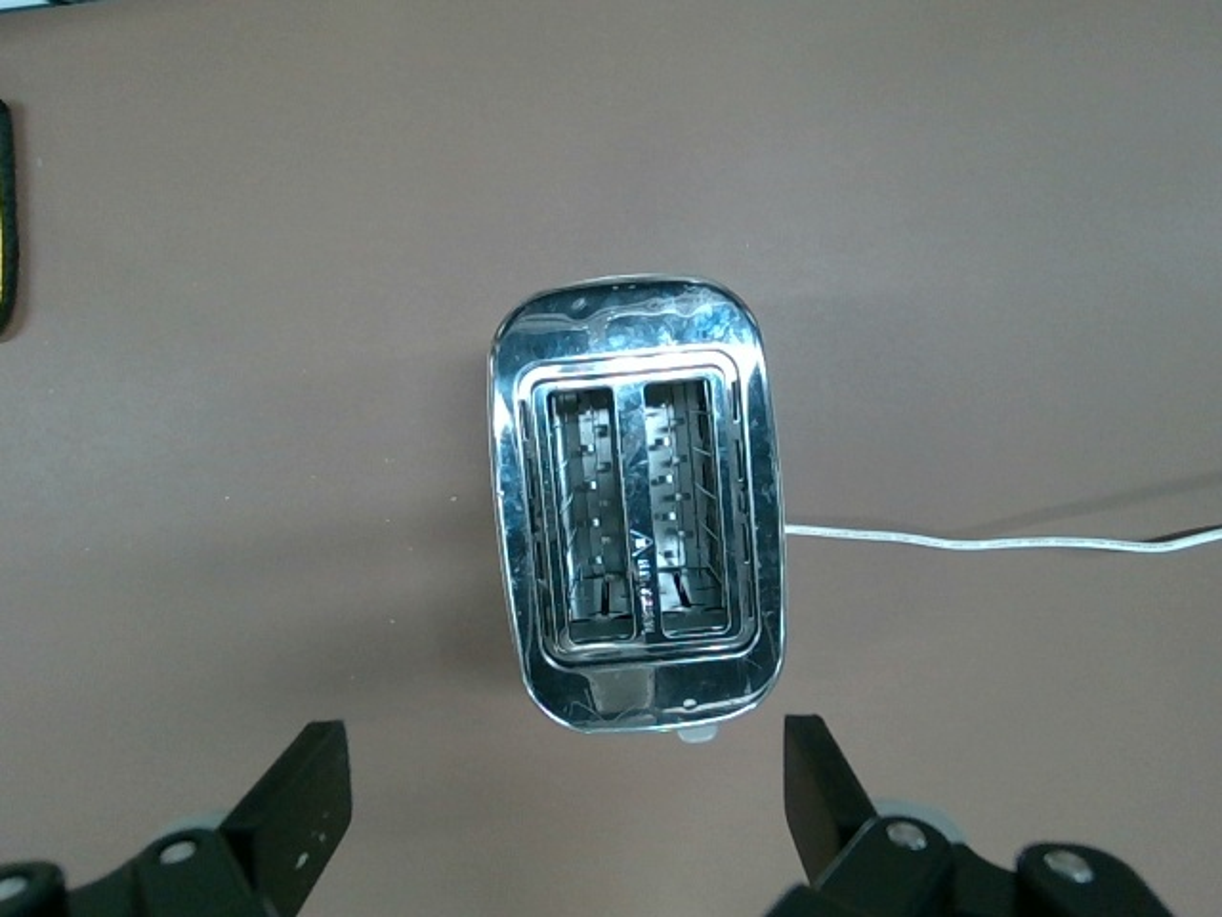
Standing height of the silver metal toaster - 18 cm.
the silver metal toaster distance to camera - 40 cm.
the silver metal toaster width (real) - 15 cm.
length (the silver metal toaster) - 24 cm.
